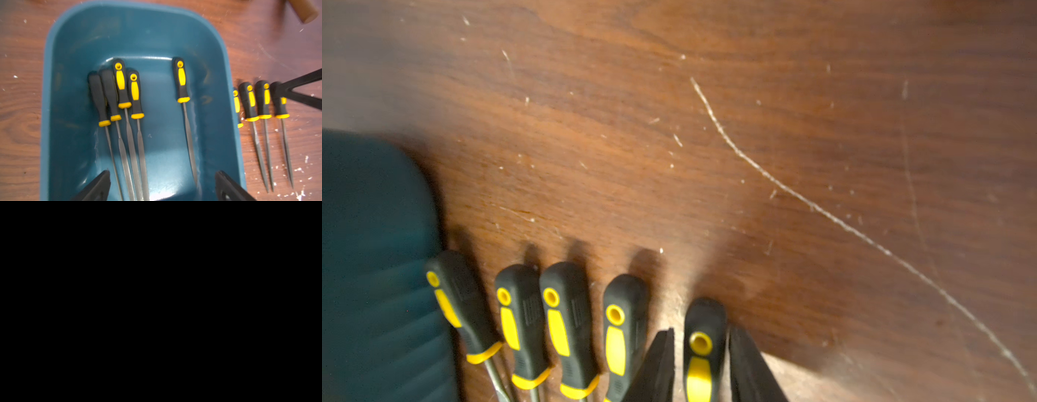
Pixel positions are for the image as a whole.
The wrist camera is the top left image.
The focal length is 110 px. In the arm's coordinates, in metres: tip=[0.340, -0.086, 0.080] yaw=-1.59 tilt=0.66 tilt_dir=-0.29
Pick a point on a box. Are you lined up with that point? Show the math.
Box: pixel (73, 44)
Going straight down, the gripper lands at: (151, 155)
Offset right in the image ≈ -0.081 m
Offset up in the image ≈ 0.107 m
Image right, in the arm's axes = (cos(yaw), sin(yaw)) = (cos(-1.59), sin(-1.59)) = (-0.019, -1.000)
Image up, in the arm's axes = (-sin(yaw), cos(yaw)) = (1.000, -0.019)
Move = offset right · image right + offset up · image up = -0.081 · (-0.019, -1.000) + 0.107 · (1.000, -0.019) = (0.109, 0.079) m
Goal = tip + move = (0.340, -0.086) + (0.109, 0.079) = (0.449, -0.007) m
Length of the move = √(0.109² + 0.079²) = 0.135 m
Lined up (within 0.02 m)? 0.135 ≥ 0.02, so no
